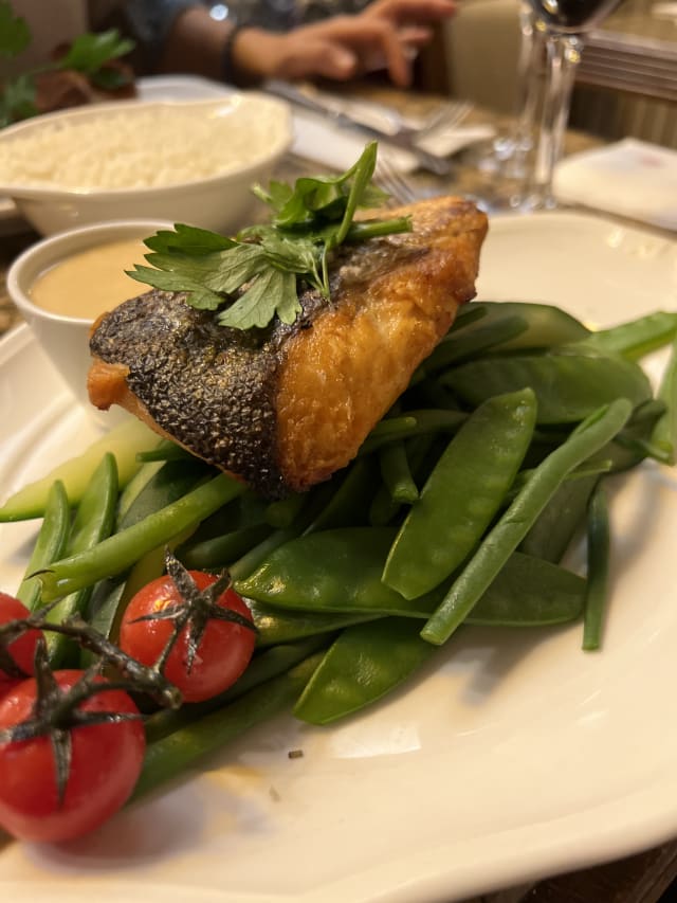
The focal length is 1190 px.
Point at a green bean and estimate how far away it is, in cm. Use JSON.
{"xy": [523, 519], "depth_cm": 30.1}
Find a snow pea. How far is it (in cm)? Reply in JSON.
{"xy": [360, 591], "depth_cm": 29.7}
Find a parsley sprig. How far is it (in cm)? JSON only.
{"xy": [271, 248], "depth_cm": 32.1}
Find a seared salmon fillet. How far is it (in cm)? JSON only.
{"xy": [297, 365], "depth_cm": 29.9}
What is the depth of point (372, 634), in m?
0.299
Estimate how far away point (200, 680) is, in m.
0.272
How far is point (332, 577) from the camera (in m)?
0.298
